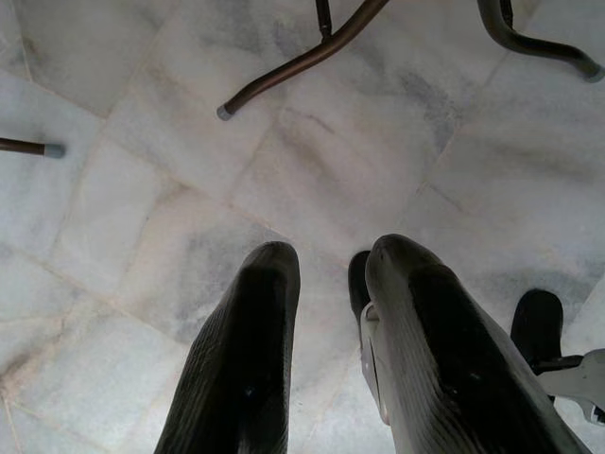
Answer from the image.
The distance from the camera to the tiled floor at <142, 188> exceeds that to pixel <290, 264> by 62 centimetres.
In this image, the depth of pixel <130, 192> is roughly 71 centimetres.
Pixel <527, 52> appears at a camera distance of 54 centimetres.
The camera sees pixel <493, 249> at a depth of 65 centimetres.
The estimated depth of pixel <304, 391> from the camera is 66 centimetres.
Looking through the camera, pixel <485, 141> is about 67 centimetres away.
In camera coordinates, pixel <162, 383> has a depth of 69 centimetres.
